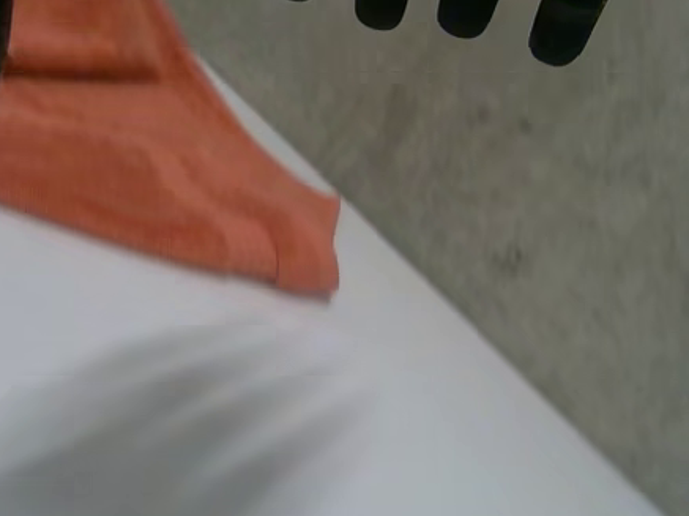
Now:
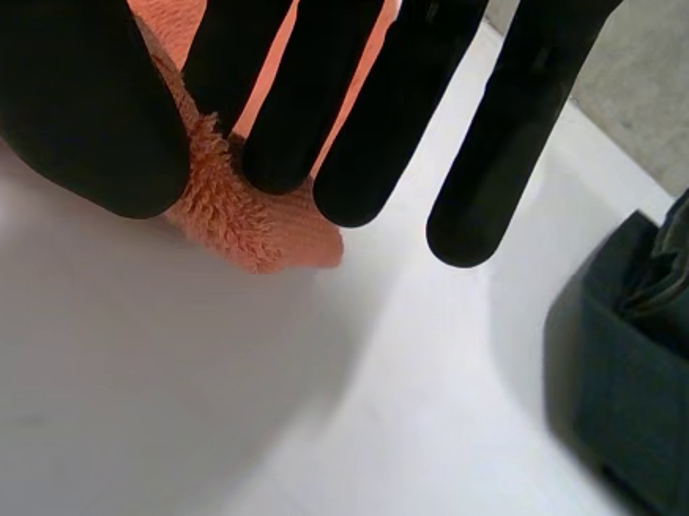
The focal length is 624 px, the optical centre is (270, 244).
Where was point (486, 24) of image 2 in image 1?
[561, 420]
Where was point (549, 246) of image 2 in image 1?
out of view
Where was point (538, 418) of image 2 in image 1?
out of view
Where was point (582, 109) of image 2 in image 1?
out of view
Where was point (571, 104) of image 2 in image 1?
out of view
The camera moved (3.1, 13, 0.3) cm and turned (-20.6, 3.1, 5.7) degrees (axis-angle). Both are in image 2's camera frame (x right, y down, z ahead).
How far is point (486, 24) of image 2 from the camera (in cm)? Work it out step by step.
In image 1: (561, 420)
Lens distortion: small
Without the rotation = (561, 420) rotated by (20.6, -3.1, -5.7) degrees = (518, 164)
Parallax in y = 164 - 24 = 140 px
Pixels from centre = 164 - 244 = -80 px
Depth = (focal length * move down - pixels from centre * move ahead) / parallax = (624 * 13 - (-80) * 0.3) / 140 = (8112 - (-24)) / 140 = 8136 / 140 = 58.1 cm
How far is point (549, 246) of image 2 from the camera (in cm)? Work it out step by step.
In image 1: out of view, so can't triangulate
Depth by eye: about 31.5 cm
